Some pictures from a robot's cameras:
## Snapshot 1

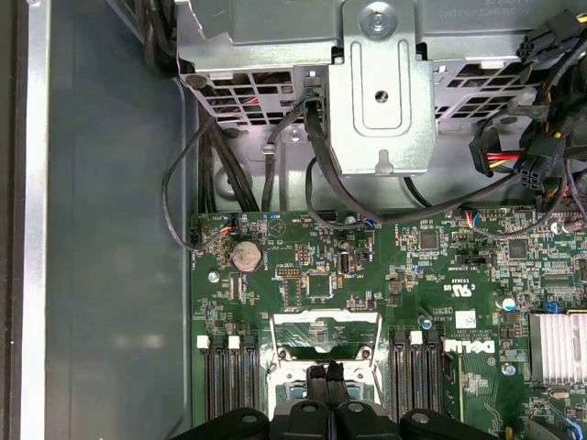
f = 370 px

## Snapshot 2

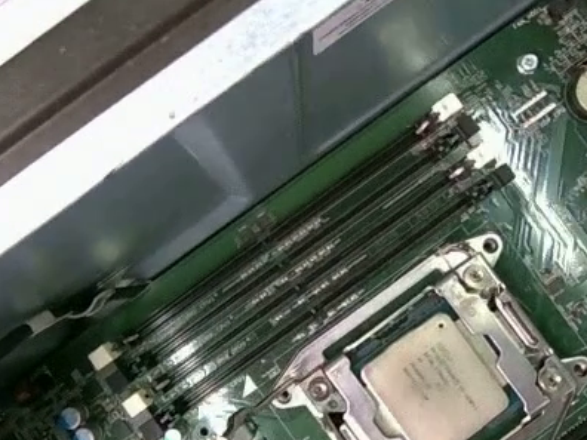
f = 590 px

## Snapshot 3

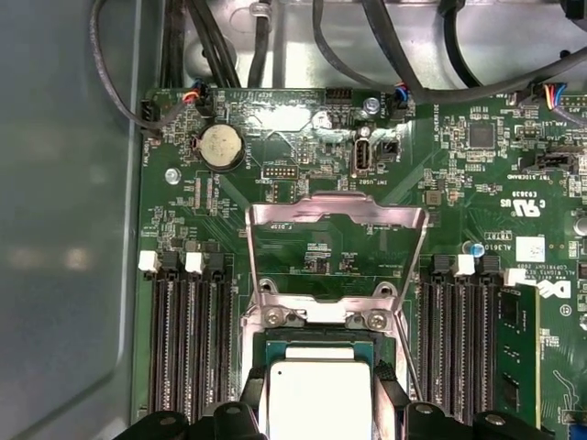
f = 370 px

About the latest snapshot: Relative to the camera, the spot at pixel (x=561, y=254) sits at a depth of 16.6 cm.
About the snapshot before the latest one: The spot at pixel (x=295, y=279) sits 21.4 cm from the camera.
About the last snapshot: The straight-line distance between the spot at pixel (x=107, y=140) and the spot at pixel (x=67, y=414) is 10.7 cm.
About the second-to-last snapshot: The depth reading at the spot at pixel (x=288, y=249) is 21.6 cm.
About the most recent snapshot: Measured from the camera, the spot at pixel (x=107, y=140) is 15.2 cm away.
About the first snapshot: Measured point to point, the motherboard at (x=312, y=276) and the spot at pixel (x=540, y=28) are 17.7 cm apart.
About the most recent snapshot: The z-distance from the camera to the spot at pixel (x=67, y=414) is 12.9 cm.
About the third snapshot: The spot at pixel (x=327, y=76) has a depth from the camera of 18.9 cm.
